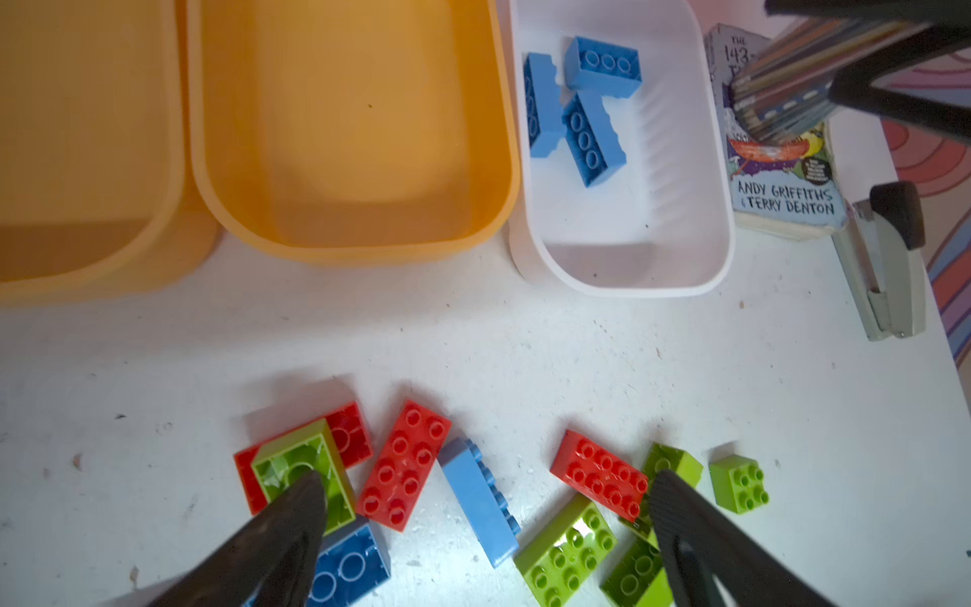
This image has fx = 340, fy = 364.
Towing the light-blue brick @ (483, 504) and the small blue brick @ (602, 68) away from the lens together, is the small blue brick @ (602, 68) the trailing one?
no
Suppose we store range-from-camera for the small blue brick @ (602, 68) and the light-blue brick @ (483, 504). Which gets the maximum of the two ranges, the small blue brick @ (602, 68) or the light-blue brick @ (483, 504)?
the small blue brick
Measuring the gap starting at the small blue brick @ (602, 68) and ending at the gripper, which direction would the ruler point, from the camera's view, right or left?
left
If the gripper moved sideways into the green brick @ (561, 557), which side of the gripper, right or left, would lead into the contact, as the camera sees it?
right
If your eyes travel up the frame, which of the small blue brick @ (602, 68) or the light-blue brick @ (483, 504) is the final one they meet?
the small blue brick
